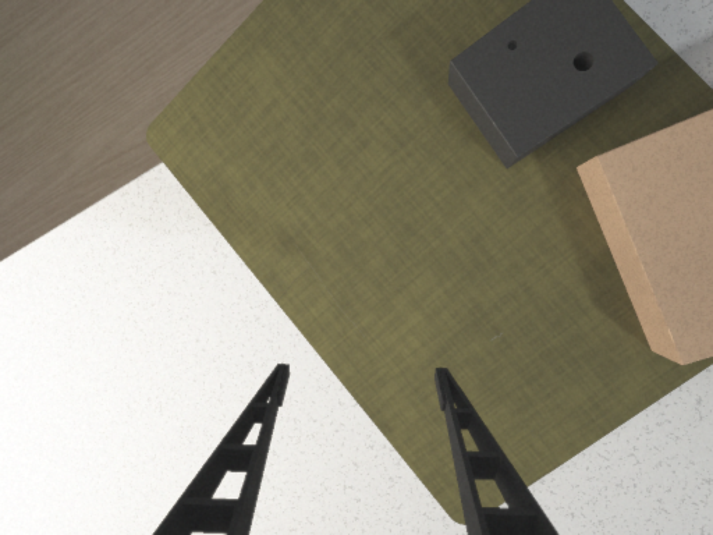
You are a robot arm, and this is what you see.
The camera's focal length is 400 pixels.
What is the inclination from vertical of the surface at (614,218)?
1 degree.
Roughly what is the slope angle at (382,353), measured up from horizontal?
0 degrees.
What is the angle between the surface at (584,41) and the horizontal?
0 degrees.
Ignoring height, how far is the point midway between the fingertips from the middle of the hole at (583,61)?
0.17 metres.
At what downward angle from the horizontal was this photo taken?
78 degrees.
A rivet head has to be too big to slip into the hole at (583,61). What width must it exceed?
0.01 metres.
